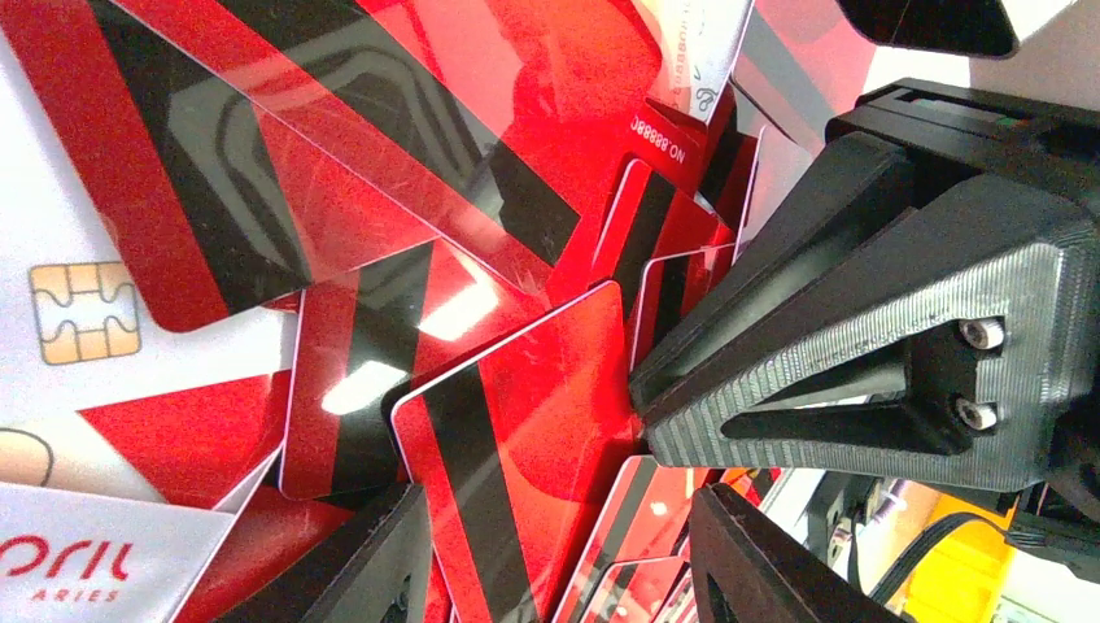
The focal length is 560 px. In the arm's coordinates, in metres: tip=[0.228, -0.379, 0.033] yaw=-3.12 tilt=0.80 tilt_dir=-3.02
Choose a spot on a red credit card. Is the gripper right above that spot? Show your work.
Red credit card: at (516, 428)
Going straight down, the gripper lands at: (499, 471)
Error right in the picture ~ 0.004 m
Error up in the picture ~ 0.007 m
Picture right, in the arm's axes = (cos(yaw), sin(yaw)) = (cos(-3.12), sin(-3.12)) = (-1.000, -0.022)
Picture up, in the arm's axes = (-sin(yaw), cos(yaw)) = (0.022, -1.000)
Move = error right * picture right + error up * picture up = 0.004 * (-1.000, -0.022) + 0.007 * (0.022, -1.000) = (-0.004, -0.007) m
Goal = tip + move = (0.228, -0.379) + (-0.004, -0.007) = (0.224, -0.386) m
Distance to move = sqrt((-0.004)**2 + (-0.007)**2) = 0.008 m
Lined up (within 0.02 m)? 0.008 < 0.02, so yes
